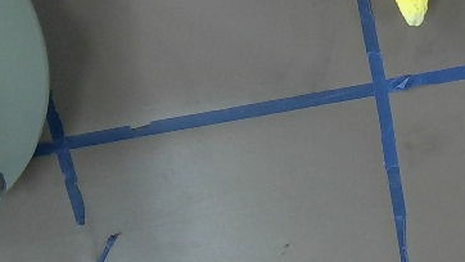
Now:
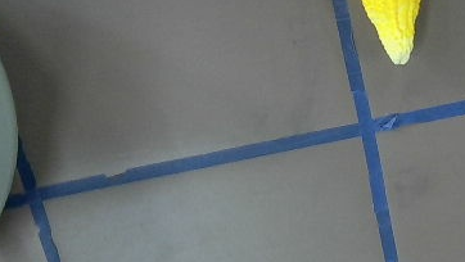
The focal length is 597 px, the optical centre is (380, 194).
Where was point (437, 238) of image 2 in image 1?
[444, 195]
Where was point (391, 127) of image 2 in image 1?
[403, 88]
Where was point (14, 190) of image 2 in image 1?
[43, 139]
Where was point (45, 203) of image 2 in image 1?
[72, 152]
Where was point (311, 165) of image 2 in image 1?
[326, 121]
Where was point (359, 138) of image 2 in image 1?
[372, 97]
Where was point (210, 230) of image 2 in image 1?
[228, 182]
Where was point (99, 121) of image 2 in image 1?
[126, 74]
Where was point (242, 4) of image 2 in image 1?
out of view
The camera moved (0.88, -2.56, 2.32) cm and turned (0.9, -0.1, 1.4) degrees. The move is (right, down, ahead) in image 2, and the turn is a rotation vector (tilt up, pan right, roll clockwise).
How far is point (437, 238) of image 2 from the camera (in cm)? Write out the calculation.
Same point in image 1: (444, 195)
Lens distortion: small
Corrected for the turn = (444, 195) rotated by (-0.9, 0.1, -1.4) degrees = (445, 203)
Disparity in y = 203 - 238 = -35 px
Pixels from centre = 203 - 194 = 9 px
Depth = (focal length * move down - pixels from centre * move ahead) / disparity = (597 * (-2.56) - 9 * 2.32) / (-35) = (-1528.32 - 20.88) / (-35) = -1549.2 / (-35) = 44.3 cm
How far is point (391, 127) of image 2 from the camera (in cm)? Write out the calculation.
Same point in image 1: (403, 88)
Lens distortion: small
Corrected for the turn = (403, 88) rotated by (-0.9, 0.1, -1.4) degrees = (402, 97)
Disparity in y = 97 - 127 = -30 px
Pixels from centre = 97 - 194 = -97 px
Depth = (focal length * move down - pixels from centre * move ahead) / disparity = (597 * (-2.56) - (-97) * 2.32) / (-30) = (-1528.32 - (-225.04)) / (-30) = -1303.28 / (-30) = 43.4 cm
